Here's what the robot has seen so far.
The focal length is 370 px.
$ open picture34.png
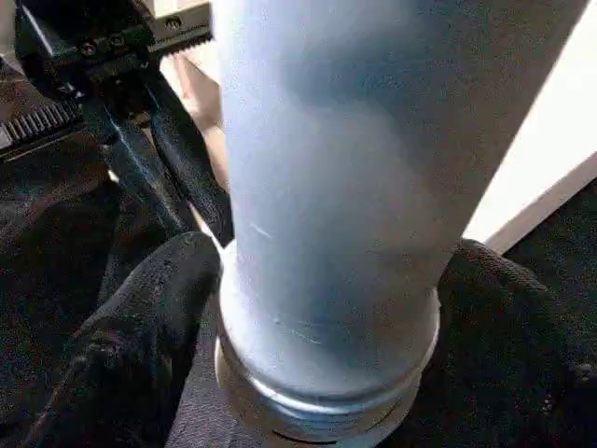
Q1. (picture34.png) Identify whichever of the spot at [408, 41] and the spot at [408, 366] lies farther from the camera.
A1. the spot at [408, 366]

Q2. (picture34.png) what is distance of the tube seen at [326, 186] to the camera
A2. about 4.6 centimetres

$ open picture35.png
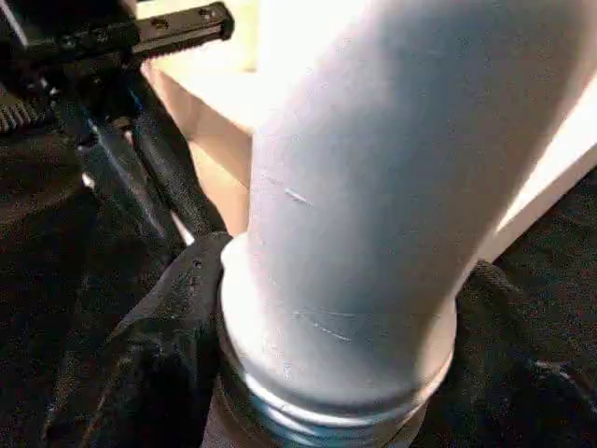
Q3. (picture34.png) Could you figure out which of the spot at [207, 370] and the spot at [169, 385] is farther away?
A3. the spot at [207, 370]

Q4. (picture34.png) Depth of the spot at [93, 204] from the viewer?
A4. about 21.4 centimetres

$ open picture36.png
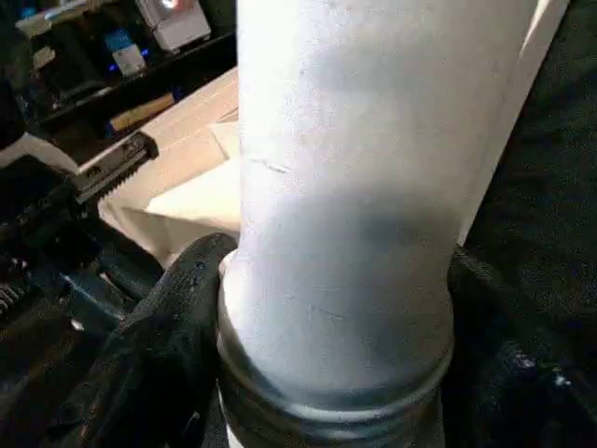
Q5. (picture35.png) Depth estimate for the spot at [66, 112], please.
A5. about 15.4 centimetres

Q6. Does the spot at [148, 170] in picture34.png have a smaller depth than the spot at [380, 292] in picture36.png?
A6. no

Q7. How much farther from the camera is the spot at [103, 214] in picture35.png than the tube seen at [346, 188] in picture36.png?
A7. 14.6 centimetres

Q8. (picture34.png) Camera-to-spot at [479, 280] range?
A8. about 7.7 centimetres

